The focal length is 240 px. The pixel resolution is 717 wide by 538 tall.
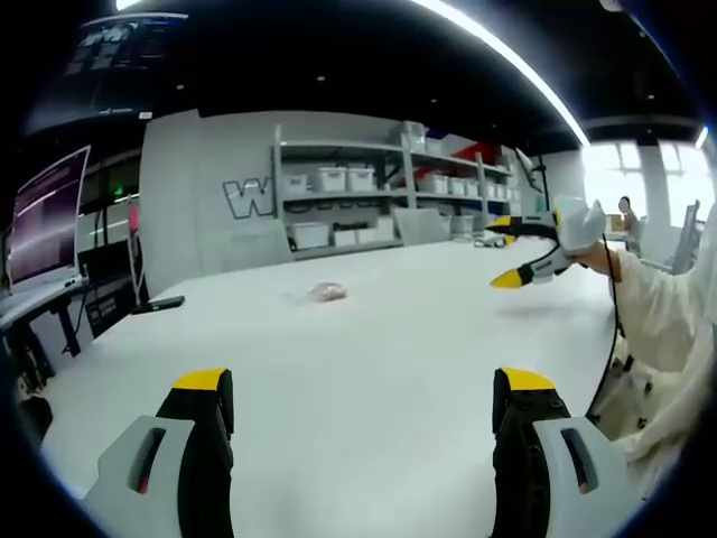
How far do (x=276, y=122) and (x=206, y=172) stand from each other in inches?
42.72

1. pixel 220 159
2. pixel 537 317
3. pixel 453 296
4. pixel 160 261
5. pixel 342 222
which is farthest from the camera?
pixel 342 222

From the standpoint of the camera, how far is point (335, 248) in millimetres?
2550

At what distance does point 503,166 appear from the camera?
13.517 ft

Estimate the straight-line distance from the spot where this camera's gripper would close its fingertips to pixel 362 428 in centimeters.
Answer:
7.0

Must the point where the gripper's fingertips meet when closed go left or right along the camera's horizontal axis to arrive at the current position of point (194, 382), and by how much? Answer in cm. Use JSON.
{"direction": "left", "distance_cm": 7.3}

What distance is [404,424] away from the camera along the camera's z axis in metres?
0.15

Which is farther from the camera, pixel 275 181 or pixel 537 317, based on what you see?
pixel 275 181

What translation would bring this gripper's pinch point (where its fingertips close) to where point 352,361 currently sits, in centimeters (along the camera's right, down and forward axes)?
(-0.9, 5.1, 12.1)

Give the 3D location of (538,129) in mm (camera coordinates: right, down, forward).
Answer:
(3522, -2795, 3187)

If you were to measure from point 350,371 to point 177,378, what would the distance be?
8.18 inches

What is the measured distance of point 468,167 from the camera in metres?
3.42

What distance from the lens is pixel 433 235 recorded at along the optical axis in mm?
1668

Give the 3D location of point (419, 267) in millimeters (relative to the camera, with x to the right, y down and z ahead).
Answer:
(179, -4, 743)

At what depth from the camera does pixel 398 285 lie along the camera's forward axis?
55.0 cm

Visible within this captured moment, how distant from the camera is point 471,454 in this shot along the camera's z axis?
0.10 meters

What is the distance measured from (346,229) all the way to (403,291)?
2.64 m

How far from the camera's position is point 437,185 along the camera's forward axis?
3.02 meters

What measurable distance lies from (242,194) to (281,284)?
91.58 inches

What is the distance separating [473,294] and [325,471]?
40.1 centimetres

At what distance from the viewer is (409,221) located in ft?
5.08

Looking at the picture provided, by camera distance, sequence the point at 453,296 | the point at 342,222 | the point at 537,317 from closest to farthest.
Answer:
the point at 537,317
the point at 453,296
the point at 342,222

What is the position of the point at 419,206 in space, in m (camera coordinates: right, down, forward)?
(0.845, -0.925, 3.429)

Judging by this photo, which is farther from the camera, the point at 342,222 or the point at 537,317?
the point at 342,222

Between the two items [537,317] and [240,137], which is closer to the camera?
[537,317]

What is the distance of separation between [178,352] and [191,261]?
2588mm

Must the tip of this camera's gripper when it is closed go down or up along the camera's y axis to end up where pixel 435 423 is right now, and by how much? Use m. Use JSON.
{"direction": "down", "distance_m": 0.062}
